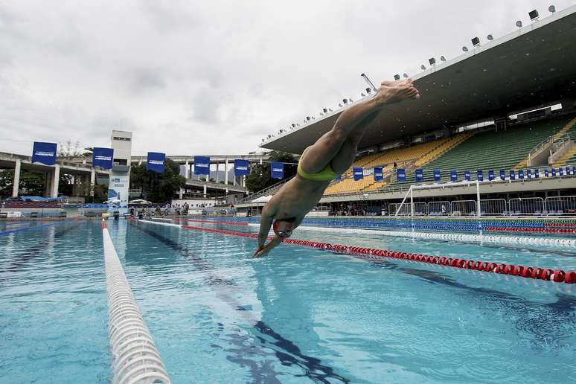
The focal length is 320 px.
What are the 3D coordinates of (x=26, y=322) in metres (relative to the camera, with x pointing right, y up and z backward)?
(-2.93, -1.46, -3.59)

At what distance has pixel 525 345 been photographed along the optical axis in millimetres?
2842

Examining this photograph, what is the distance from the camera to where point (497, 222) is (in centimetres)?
1540

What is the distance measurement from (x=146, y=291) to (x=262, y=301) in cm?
187

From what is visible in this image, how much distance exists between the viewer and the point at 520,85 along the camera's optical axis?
21422mm

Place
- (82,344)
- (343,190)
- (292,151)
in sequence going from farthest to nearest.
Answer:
(292,151), (343,190), (82,344)

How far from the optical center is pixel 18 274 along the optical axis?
20.0 feet

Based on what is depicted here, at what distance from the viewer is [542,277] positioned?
518 cm

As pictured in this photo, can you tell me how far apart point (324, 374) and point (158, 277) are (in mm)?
4347

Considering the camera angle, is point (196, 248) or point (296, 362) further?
point (196, 248)

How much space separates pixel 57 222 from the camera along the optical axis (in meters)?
24.8

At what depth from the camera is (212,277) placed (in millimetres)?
5922

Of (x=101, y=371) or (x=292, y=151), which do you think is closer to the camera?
(x=101, y=371)

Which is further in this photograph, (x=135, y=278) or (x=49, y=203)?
(x=49, y=203)

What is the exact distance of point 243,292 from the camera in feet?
16.0

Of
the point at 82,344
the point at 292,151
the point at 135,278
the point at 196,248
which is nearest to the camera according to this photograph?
the point at 82,344

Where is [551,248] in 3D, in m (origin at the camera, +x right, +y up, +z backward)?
(7.11, -1.51, -8.64)

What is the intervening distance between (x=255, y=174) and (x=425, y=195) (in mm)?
32379

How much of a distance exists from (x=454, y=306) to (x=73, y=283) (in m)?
5.88

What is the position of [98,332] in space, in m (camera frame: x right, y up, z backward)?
(-1.97, -1.46, -3.34)

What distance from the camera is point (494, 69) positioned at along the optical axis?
18.8 meters

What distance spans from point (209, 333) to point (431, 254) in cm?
659

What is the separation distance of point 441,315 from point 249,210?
37.3m
